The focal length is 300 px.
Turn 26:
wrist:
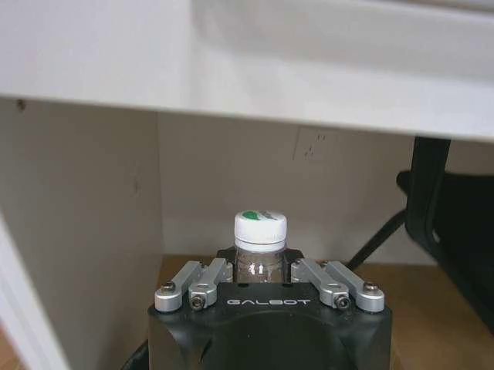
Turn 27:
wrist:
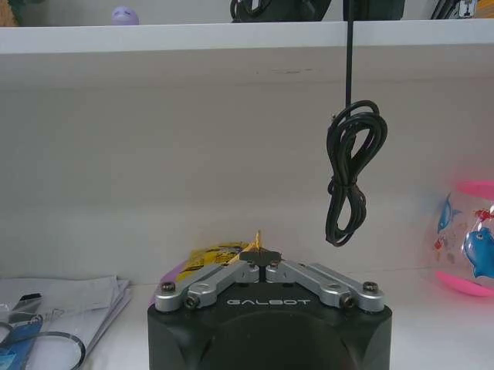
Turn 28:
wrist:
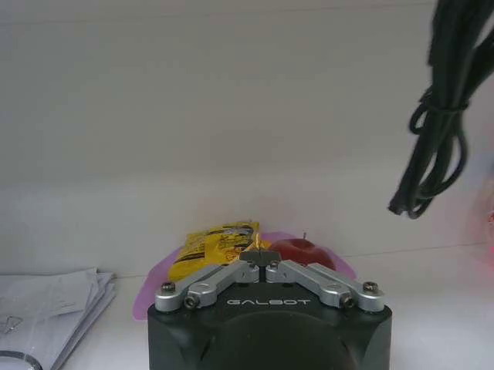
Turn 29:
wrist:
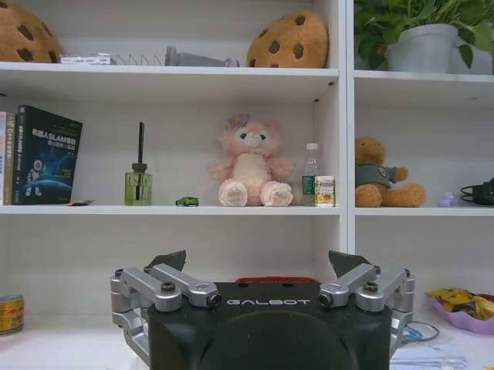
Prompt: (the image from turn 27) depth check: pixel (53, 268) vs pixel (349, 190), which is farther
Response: Pixel (53, 268).

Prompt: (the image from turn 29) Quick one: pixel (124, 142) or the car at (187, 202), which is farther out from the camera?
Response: Pixel (124, 142).

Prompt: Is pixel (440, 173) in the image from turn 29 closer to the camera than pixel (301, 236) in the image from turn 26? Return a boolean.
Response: False

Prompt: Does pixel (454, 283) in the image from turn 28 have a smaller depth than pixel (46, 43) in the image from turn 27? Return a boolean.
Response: False

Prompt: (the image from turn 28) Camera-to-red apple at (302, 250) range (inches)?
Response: Approximately 11.8 inches.

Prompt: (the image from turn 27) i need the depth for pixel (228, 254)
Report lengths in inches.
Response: Approximately 17.0 inches.

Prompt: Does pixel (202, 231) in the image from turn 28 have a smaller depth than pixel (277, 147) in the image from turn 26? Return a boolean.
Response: True

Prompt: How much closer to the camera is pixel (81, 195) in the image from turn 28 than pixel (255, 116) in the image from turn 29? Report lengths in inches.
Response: 23.2 inches.

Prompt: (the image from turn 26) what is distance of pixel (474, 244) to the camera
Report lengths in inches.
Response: Approximately 16.3 inches.

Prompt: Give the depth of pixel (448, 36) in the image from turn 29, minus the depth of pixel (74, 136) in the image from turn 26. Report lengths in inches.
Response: 20.0 inches.

